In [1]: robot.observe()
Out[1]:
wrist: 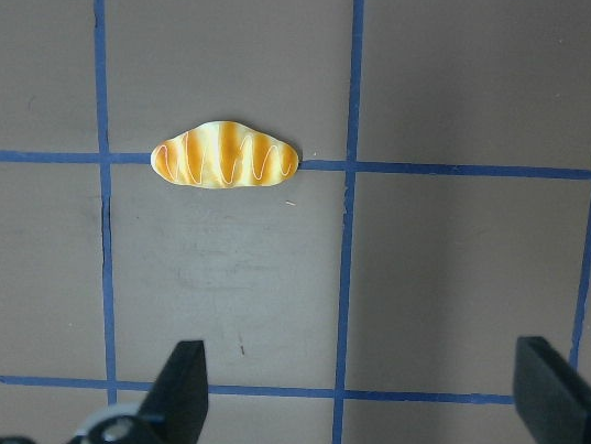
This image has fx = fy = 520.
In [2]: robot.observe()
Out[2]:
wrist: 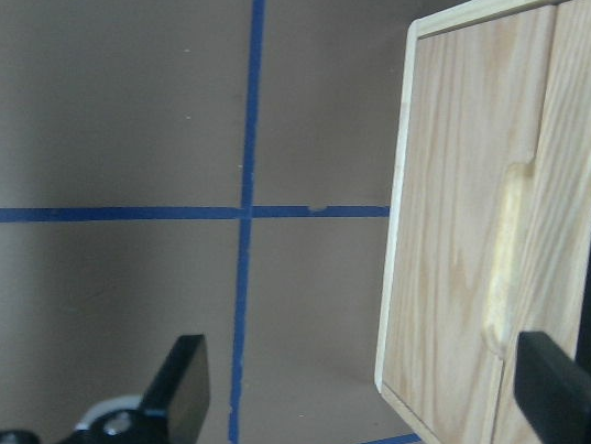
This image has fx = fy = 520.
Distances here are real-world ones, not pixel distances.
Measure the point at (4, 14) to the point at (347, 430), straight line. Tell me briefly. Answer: Best guess: 453 mm.
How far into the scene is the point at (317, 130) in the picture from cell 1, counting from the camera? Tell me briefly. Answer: 503 mm or so.
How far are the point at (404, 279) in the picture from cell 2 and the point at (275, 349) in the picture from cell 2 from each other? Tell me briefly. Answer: 132 mm or so.
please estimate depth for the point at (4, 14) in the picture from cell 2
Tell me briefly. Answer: Estimated at 357 mm.
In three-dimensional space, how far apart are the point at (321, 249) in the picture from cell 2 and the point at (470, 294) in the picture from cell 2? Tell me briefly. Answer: About 148 mm apart.
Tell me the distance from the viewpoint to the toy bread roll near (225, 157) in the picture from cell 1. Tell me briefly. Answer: 492 mm or so.
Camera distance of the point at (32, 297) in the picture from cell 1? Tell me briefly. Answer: Close to 553 mm.
